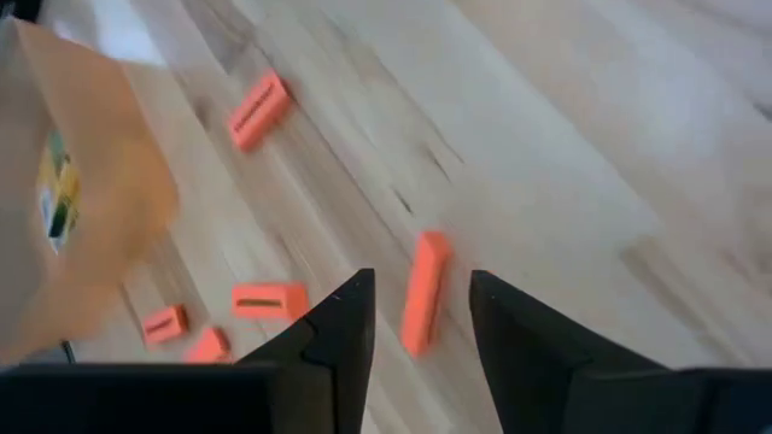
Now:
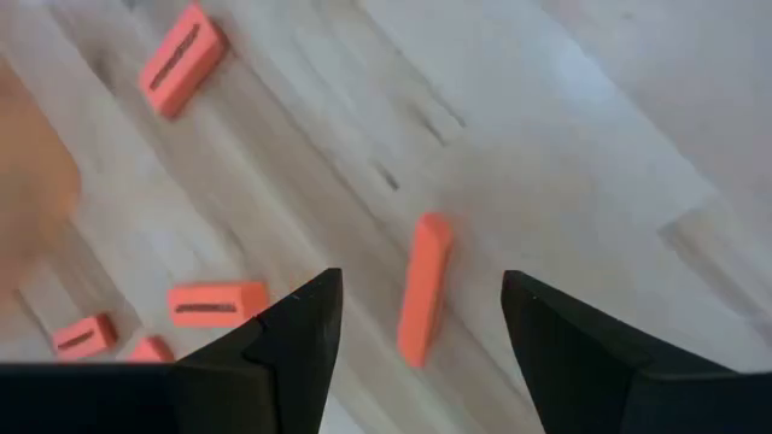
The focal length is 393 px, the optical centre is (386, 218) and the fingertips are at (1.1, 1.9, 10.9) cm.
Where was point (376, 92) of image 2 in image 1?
[399, 136]
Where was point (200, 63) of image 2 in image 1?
[272, 112]
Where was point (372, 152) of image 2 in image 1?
[392, 181]
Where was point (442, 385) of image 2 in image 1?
[438, 379]
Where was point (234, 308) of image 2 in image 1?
[280, 304]
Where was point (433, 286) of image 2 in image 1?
[431, 290]
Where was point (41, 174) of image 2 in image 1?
[151, 193]
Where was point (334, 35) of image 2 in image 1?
[370, 93]
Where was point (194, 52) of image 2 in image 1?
[268, 104]
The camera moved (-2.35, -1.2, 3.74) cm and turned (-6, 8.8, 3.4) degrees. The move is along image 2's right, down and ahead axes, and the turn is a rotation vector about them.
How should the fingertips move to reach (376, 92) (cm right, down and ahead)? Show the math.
Match in image 1: (399, 136)
Lens distortion: small
Corrected for the turn = (399, 136) rotated by (6, -8.8, -3.4) degrees = (332, 92)
Parallax in x = 332 - 376 = -44 px
Pixels from centre = 332 - 386 = -54 px
Depth = (focal length × move right - pixels from centre × move ahead) / parallax = (393 × (-2.35) - (-54) × 3.74) / (-44) = (-923.55 - (-201.96)) / (-44) = -721.59 / (-44) = 16.4 cm
Right of the camera = (x - centre x) × depth / focal length = (376 - 386) × 16.4 / 393 = -0.4 cm
Down from the camera = (y - centre y) × depth / focal length = (92 - 218) × 16.4 / 393 = -5.3 cm
Offset = (right, down, depth) - fingertips = (-0.4, -5.3, 16.4) - (1.1, 1.9, 10.9) = (-1.5, -7.2, 5.5) cm
Between the fingers? no
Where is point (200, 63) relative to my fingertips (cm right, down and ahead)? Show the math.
Match in image 1: (272, 112)
Lens distortion: small
Corrected for the turn = (272, 112) rotated by (6, -8.8, -3.4) degrees = (189, 68)
Parallax in x = 189 - 200 = -11 px
Pixels from centre = 189 - 386 = -197 px
Depth = (focal length × move right - pixels from centre × move ahead) / parallax = (393 × (-2.35) - (-197) × 3.74) / (-11) = (-923.55 - (-736.78)) / (-11) = -186.77 / (-11) = 17.0 cm
Right of the camera = (x - centre x) × depth / focal length = (200 - 386) × 17.0 / 393 = -8.0 cm
Down from the camera = (y - centre y) × depth / focal length = (63 - 218) × 17.0 / 393 = -6.7 cm
Offset = (right, down, depth) - fingertips = (-8.0, -6.7, 17.0) - (1.1, 1.9, 10.9) = (-9.1, -8.6, 6.1) cm
Between the fingers? no
